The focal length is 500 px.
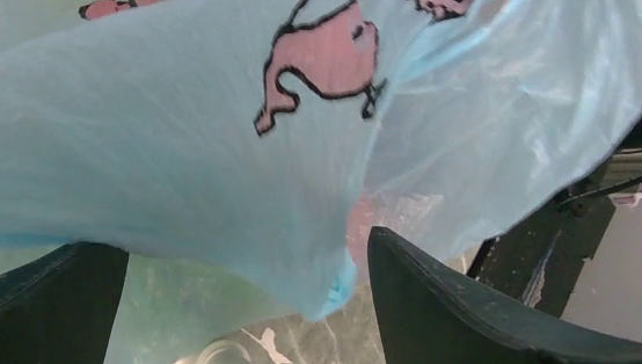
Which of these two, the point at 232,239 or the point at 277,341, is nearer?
the point at 232,239

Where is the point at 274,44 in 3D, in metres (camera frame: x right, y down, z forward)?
(-0.013, -0.036, 0.132)

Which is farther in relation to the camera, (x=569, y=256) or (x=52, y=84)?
(x=569, y=256)

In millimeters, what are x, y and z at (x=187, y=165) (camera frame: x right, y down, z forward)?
(-35, -4, 128)

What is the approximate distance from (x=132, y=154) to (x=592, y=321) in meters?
0.53

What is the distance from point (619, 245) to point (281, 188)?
1.697 feet

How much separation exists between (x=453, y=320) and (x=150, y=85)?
85 millimetres

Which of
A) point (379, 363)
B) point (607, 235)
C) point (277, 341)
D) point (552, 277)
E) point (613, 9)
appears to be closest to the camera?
point (613, 9)

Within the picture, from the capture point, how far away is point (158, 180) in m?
0.13

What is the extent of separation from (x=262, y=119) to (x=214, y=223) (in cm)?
3.2

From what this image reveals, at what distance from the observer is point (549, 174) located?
0.21 metres

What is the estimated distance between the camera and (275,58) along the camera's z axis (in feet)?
0.44

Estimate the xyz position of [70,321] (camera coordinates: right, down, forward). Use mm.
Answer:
(-54, 30, 103)

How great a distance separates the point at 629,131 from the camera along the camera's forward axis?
1.548 feet

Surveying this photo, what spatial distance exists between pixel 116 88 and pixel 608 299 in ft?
1.84

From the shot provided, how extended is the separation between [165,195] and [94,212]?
0.02 meters

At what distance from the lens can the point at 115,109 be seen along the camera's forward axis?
0.12m

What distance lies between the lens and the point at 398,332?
11.9 centimetres

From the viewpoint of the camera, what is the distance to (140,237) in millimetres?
131

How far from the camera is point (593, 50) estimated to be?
0.20 meters

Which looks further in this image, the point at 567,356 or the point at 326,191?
the point at 326,191

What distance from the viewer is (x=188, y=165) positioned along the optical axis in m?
0.13

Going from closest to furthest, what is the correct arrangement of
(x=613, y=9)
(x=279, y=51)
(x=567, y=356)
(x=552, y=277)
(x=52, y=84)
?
(x=567, y=356)
(x=52, y=84)
(x=279, y=51)
(x=613, y=9)
(x=552, y=277)
